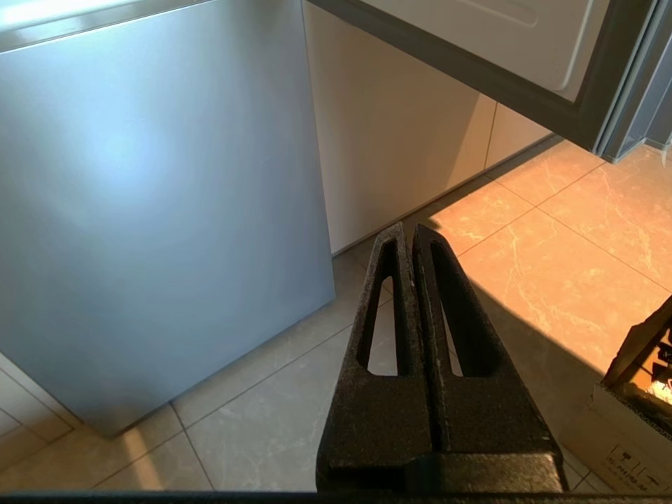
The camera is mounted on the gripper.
Operator: Can you estimate how far the surface at (559,378) is from the surface at (8,477), in centimeters?
Robot: 119
Operator: Who's farther from the camera here, the surface at (313,208) or the surface at (122,59)?
Robot: surface at (313,208)
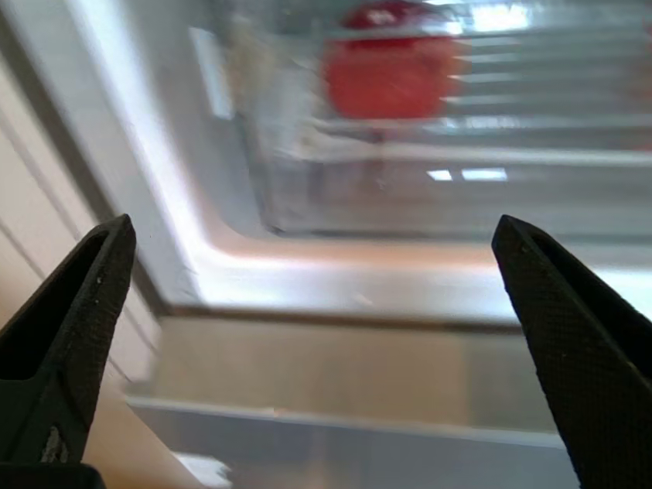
Operator: Can you estimate how far the drawer seen at (474,196) is from the surface at (212,330), in centimeters?
Robot: 18
Operator: Who's farther from the camera here, the drawer seen at (474,196) or the surface at (176,326)?
Robot: surface at (176,326)
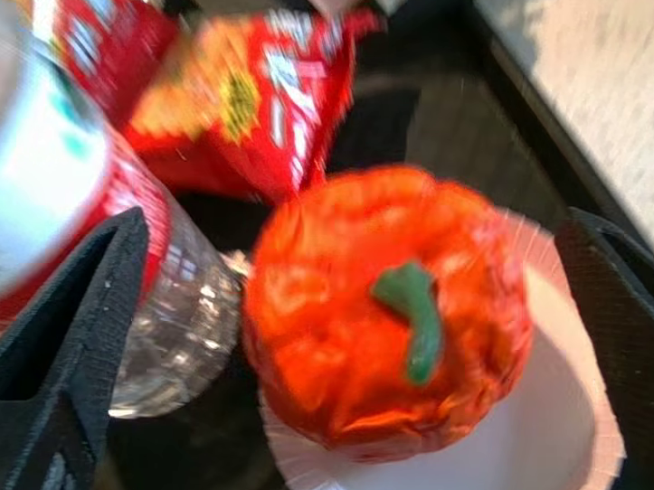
Operator: Can you estimate how far the white paper plate seen at (541,476) is from the surface at (158,71), in centimeters?
Robot: 19
Operator: Who's farther from the camera here, the surface at (580,47) or the white paper plate seen at (541,476)?
Robot: surface at (580,47)
